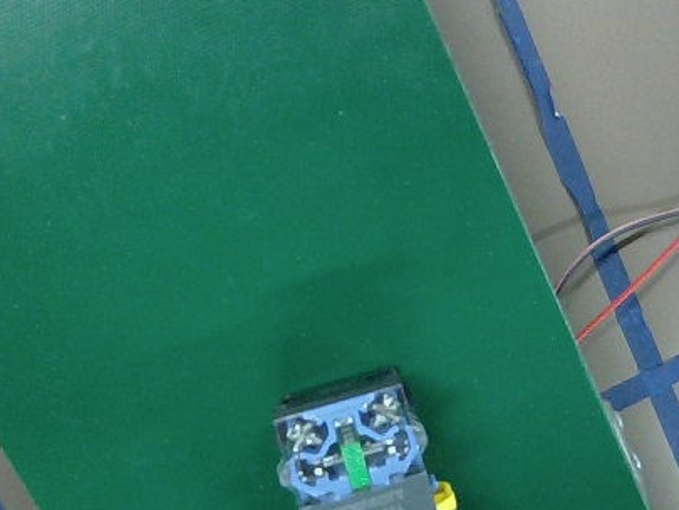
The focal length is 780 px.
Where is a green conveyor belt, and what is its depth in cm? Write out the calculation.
Pixel: (200, 190)
Opposite edges: (4, 443), (518, 219)
Apparent size = √((518 - 4)² + (443 - 219)²) = 561 px
Real size ≈ 14.7 cm
Depth = focal length × real size / apparent size = 780 × 14.7 / 561 = 20.4 cm
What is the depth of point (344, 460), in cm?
18.9
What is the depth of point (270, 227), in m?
0.204
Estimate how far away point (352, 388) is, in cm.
20.1
